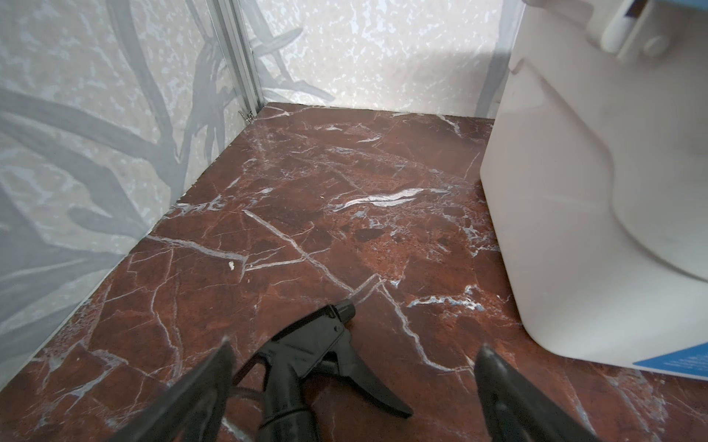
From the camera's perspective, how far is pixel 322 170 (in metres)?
0.296

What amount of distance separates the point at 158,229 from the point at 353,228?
18.9 cm

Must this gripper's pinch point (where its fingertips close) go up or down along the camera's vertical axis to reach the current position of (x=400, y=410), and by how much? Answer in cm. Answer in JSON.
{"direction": "down", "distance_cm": 4.9}

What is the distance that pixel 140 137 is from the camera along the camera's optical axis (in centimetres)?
28.4

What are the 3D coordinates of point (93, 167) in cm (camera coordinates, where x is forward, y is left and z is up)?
(24.4, 25.6, 4.8)

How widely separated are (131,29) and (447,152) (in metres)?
0.373

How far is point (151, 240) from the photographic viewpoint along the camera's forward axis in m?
0.231

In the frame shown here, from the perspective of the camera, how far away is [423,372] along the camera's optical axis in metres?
0.157

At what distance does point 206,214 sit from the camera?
252mm

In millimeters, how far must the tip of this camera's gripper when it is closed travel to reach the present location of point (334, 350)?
59

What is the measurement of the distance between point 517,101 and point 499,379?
0.189 m

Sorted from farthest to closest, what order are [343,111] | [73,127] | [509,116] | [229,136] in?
[229,136]
[343,111]
[73,127]
[509,116]

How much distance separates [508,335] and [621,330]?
2.43 inches

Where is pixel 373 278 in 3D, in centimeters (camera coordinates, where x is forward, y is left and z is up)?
(20.1, -1.7, -4.4)

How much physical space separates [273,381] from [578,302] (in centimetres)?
15.8

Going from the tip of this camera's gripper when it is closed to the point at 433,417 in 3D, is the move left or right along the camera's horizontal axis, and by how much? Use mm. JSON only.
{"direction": "right", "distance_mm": 48}

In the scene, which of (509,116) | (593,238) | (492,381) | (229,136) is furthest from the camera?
(229,136)

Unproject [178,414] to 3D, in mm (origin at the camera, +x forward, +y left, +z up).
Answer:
(68, 48, -50)

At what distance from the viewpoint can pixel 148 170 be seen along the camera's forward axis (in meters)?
0.298

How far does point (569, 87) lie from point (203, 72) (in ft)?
1.378

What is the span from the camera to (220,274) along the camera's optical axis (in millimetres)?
207

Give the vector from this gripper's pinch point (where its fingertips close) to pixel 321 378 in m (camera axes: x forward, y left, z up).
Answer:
(0.062, 0.019, -0.042)

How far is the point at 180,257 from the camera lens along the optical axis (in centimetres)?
21.9

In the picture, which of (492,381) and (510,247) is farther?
(510,247)

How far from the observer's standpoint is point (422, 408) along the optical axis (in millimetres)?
146

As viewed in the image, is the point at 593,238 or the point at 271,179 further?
the point at 271,179
